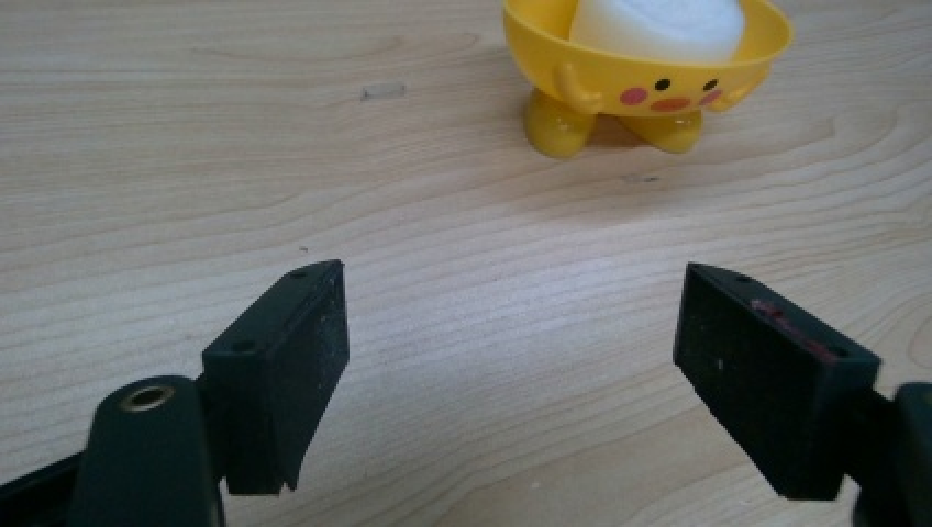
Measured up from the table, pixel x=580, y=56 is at 0.054 metres.
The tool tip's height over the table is 0.054 metres.
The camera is 0.151 metres above the table.
